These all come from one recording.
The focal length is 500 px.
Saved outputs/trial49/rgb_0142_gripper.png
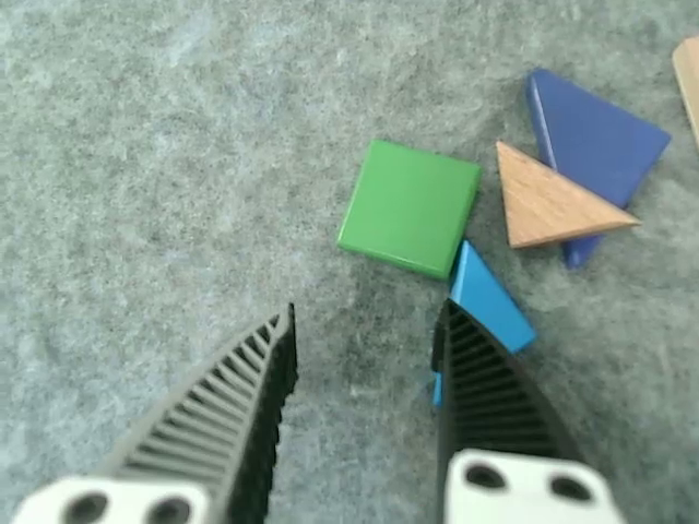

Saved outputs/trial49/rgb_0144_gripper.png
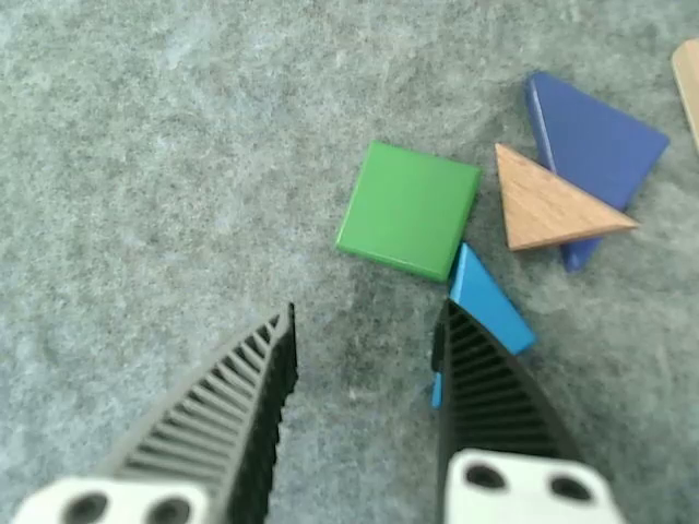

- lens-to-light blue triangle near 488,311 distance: 5.0 inches
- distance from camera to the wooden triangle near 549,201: 5.0 inches
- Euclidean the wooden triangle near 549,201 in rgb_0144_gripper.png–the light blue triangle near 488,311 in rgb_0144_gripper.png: 1.3 inches
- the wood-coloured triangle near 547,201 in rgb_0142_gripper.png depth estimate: 5.0 inches
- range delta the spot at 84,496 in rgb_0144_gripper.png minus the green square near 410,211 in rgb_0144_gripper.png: -2.6 inches
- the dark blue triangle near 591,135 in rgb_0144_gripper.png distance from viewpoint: 5.4 inches
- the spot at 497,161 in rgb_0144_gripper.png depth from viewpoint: 5.7 inches
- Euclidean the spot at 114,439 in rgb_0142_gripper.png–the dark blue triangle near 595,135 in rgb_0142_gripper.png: 6.1 inches
